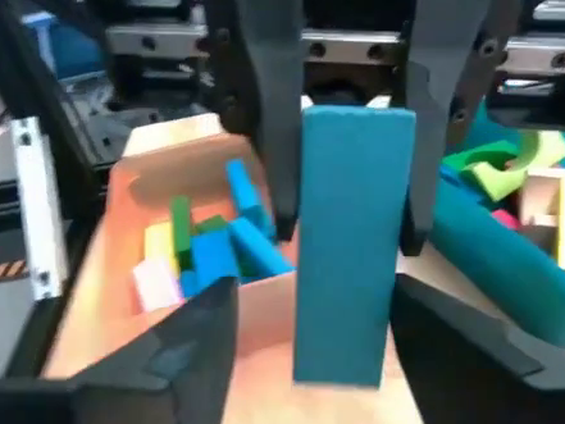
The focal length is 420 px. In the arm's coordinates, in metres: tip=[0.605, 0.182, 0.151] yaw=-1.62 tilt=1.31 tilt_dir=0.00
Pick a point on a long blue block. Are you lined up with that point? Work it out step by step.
Long blue block: pixel (345, 244)
Spot straight below the gripper: (310, 299)
Gap right in the image ≈ 0.010 m
Gap up in the image ≈ 0.000 m
Image right, in the arm's axes = (cos(yaw), sin(yaw)) = (cos(-1.62), sin(-1.62)) = (-0.049, -0.999)
Image up, in the arm's axes = (-sin(yaw), cos(yaw)) = (0.999, -0.049)
Move = gap right × image right + gap up × image up = 0.010 × (-0.049, -0.999) + 0.000 × (0.999, -0.049) = (0.000, -0.010) m
Goal = tip + move = (0.605, 0.182) + (0.000, -0.010) = (0.605, 0.172) m
Length of the move = √(0.000² + (-0.010)²) = 0.010 m
Lined up (within 0.02 m)? 0.010 < 0.02, so yes
